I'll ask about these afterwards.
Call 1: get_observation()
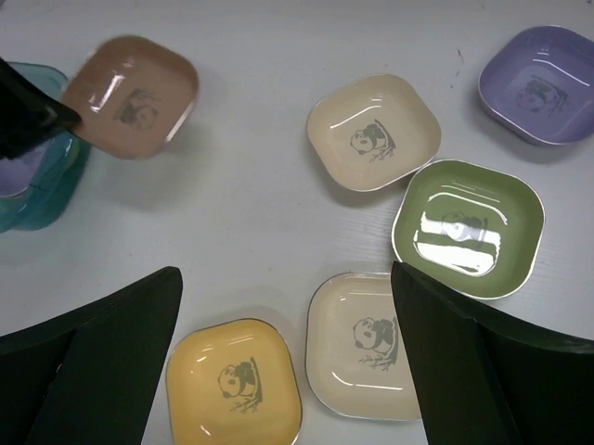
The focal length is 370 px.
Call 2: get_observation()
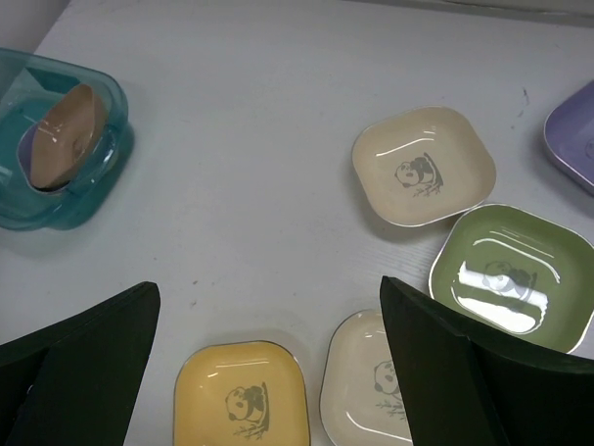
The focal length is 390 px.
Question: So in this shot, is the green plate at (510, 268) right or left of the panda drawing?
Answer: right

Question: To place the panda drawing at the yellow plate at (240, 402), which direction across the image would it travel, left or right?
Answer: left

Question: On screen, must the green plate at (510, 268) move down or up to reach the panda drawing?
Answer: up

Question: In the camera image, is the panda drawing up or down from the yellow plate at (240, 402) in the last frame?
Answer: up

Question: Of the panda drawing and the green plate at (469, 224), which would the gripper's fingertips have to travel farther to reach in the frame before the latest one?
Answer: green plate

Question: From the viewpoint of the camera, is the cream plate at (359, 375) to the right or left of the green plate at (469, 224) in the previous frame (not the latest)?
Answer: left

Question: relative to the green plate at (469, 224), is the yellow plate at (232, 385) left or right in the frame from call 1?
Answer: left

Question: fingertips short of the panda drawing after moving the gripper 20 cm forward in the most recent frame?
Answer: yes

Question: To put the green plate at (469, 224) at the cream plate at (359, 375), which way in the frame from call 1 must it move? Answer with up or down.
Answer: down

